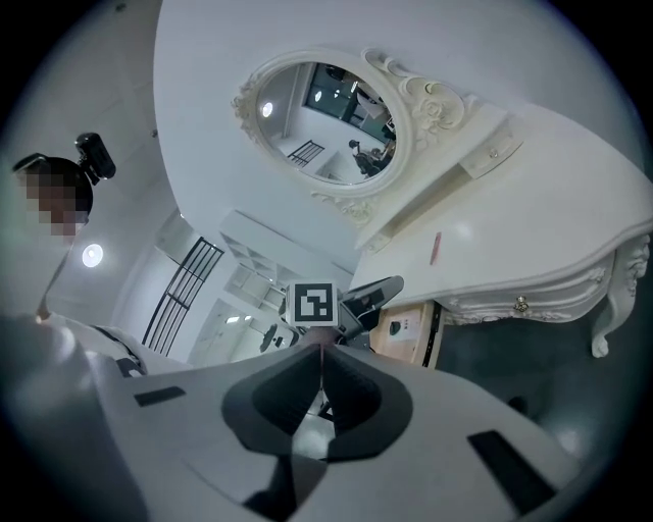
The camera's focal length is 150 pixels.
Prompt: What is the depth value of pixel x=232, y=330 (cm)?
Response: 369.4 cm

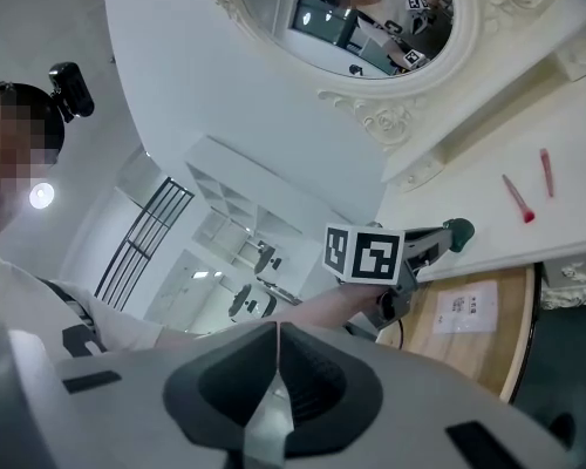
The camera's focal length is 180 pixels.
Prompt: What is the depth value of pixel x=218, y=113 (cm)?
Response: 84.4 cm

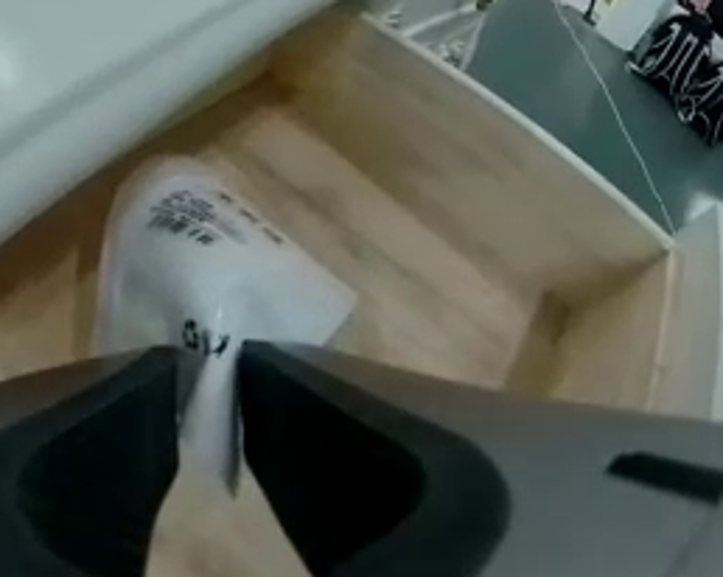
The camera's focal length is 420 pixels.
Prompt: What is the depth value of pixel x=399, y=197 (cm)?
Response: 25.8 cm

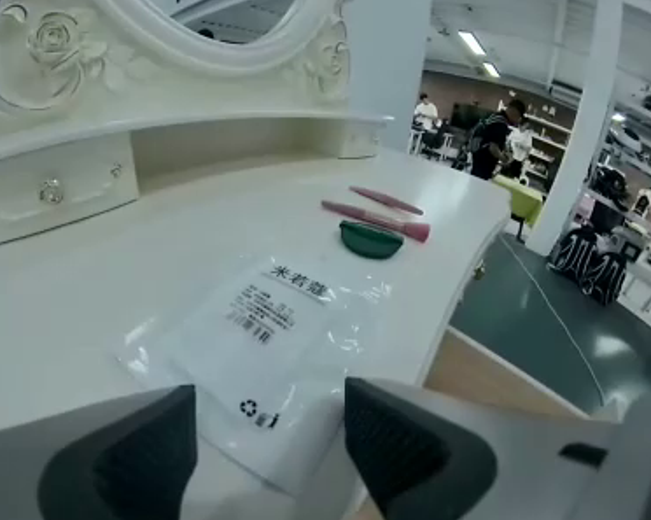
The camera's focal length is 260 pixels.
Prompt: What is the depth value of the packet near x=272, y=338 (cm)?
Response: 13.9 cm

